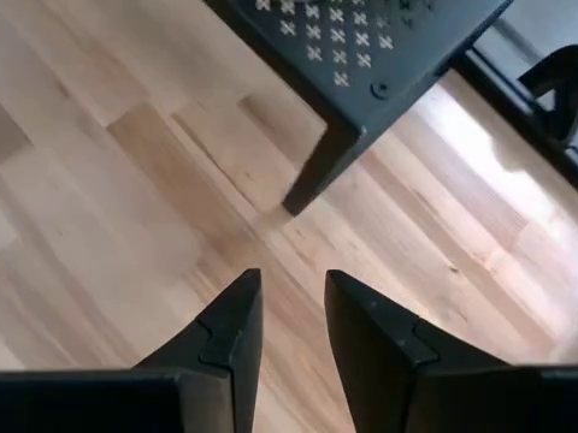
distant one of the spot at pixel [540, 173], the spot at pixel [18, 167]	the spot at pixel [540, 173]
the spot at pixel [55, 33] camera range	11 inches
the spot at pixel [216, 179] depth (from camera)	11 inches
the spot at pixel [55, 78] distance from viewpoint	11 inches
the spot at pixel [495, 347] camera distance	12 inches
